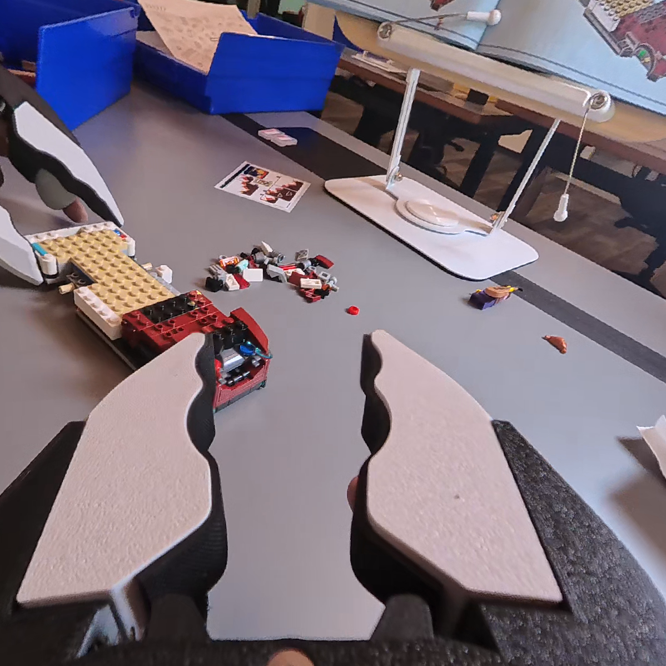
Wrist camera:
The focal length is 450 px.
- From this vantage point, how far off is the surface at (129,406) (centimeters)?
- The camera is 9.1 centimeters from the surface at (129,406).
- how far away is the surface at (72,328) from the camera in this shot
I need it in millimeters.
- Close to 254 millimeters.
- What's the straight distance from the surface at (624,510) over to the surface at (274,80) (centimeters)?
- Close to 70.6 centimeters.
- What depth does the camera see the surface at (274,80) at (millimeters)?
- Approximately 711 millimeters.
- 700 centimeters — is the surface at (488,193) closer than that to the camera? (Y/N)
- Y.
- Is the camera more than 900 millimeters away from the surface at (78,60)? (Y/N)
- N.
